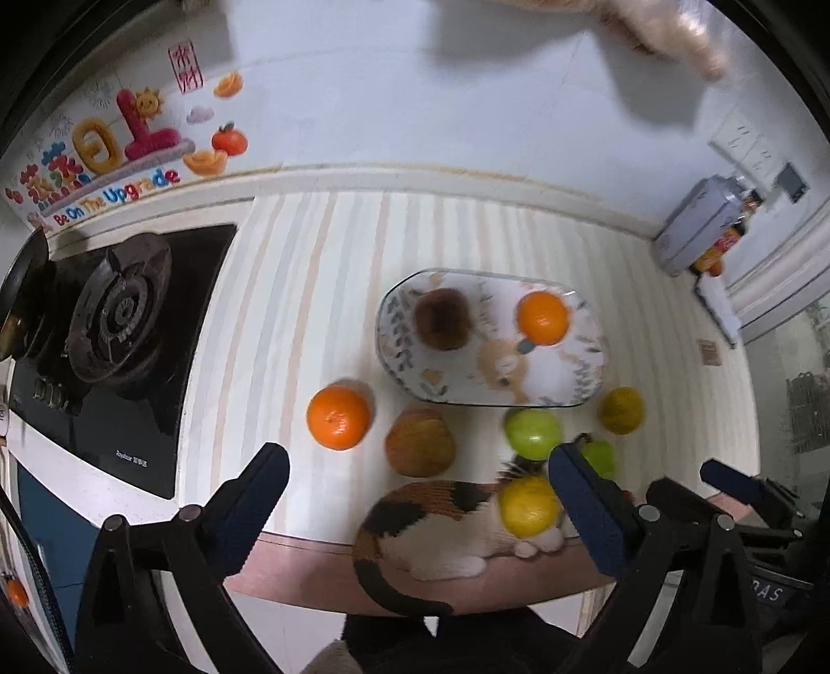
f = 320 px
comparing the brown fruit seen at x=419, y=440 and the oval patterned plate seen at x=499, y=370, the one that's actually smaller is the brown fruit.
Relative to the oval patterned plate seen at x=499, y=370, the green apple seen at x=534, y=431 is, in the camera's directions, 0.024 metres to the right, 0.058 metres down and 0.054 metres back.
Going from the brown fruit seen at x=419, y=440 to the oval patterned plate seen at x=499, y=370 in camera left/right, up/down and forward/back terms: 0.090 metres to the right, 0.056 metres up and 0.078 metres forward.
